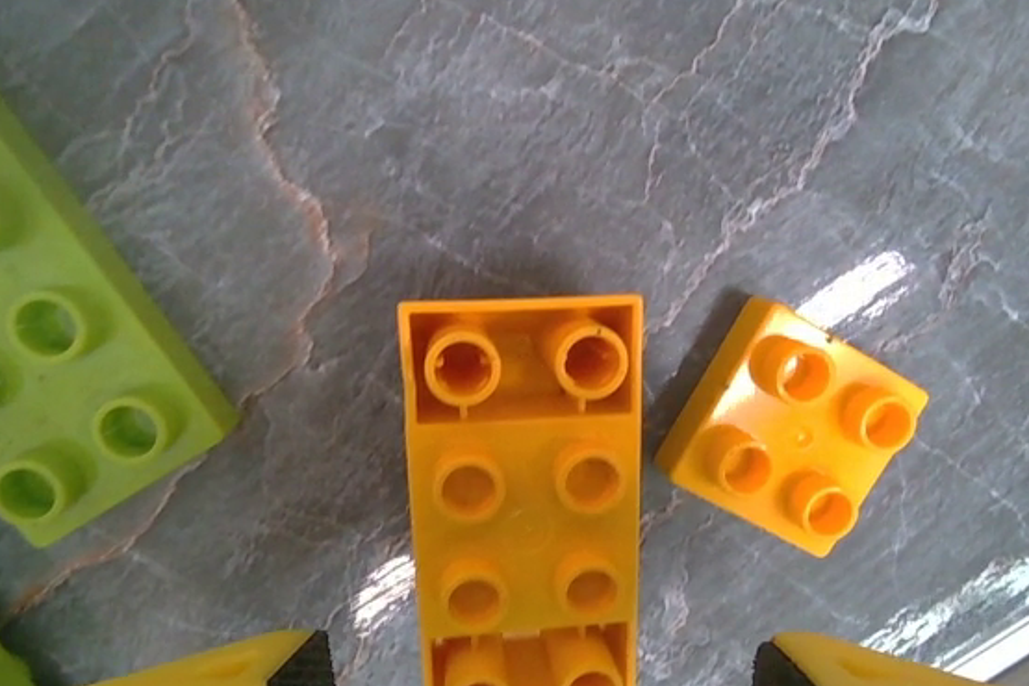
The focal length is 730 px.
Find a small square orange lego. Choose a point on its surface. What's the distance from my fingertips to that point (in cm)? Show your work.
Where the fingertips would meet: pixel (543, 666), depth ≈ 9.4 cm
Small square orange lego: pixel (794, 425), depth ≈ 11.2 cm
Ahead = object depth − fingertip depth = 11.2 − 9.4 = 1.8 cm
Right of the fingertips ≈ 3.9 cm
Down from the fingertips ≈ -3.0 cm
Total distance = √(ahead² + right² + down²) = √(1.8² + 3.9² + (-3.0)²) = 5.2 cm
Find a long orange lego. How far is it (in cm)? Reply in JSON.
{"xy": [521, 507], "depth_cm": 9.8}
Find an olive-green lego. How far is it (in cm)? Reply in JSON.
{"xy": [50, 368], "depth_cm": 9.5}
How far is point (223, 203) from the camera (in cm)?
10.3
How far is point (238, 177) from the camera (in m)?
0.10
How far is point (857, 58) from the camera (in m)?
0.11
